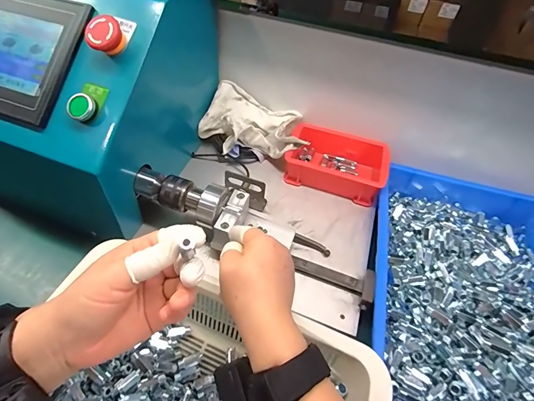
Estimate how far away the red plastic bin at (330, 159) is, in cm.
52.9
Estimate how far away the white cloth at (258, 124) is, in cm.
55.0
